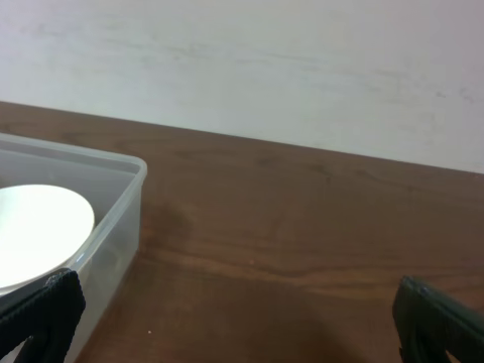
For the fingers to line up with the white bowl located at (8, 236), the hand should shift 0.19 m left.
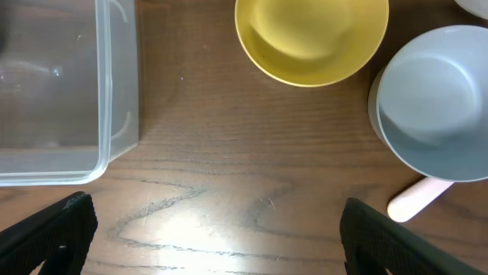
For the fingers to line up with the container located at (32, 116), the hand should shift 0.19 m left.
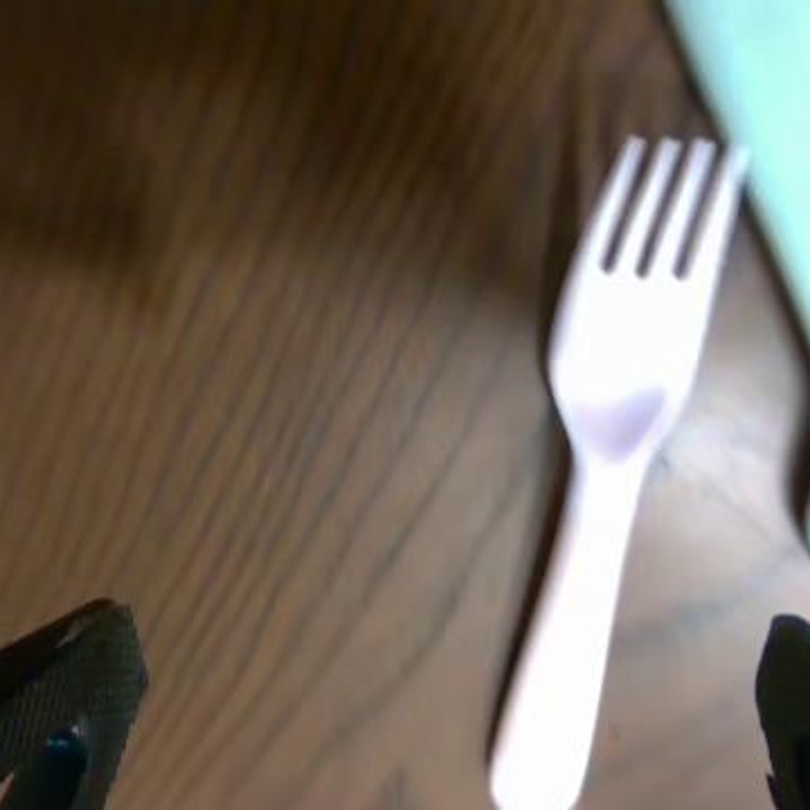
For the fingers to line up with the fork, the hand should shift 0.03 m right.
